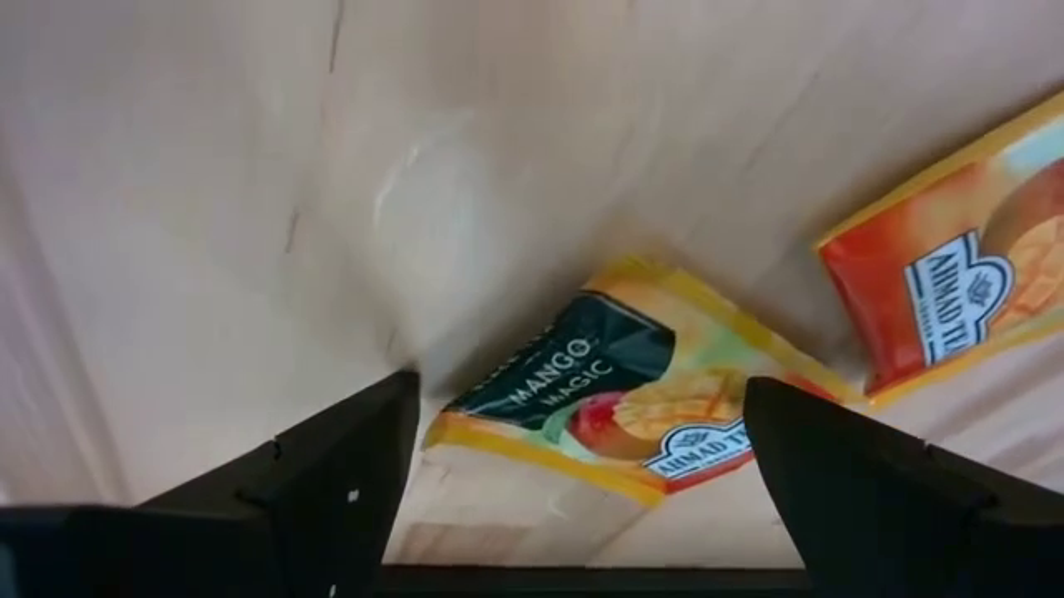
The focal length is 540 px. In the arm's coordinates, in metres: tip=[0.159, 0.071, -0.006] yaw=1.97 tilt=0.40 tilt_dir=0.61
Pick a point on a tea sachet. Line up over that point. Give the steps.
Tea sachet: at (607, 399)
Spot straight below the gripper: (584, 391)
Offset right in the image ≈ 0.005 m
Offset up in the image ≈ -0.004 m
Image right, in the arm's axes = (cos(yaw), sin(yaw)) = (cos(1.97), sin(1.97)) = (-0.389, 0.921)
Image up, in the arm's axes = (-sin(yaw), cos(yaw)) = (-0.921, -0.389)
Move = offset right · image right + offset up · image up = 0.005 · (-0.389, 0.921) + (-0.004) · (-0.921, -0.389) = (0.002, 0.006) m
Goal = tip + move = (0.159, 0.071) + (0.002, 0.006) = (0.161, 0.077) m
Distance to move = √(0.002² + 0.006²) = 0.006 m
Already lined up (within 0.02 m)? 0.006 < 0.02, so yes
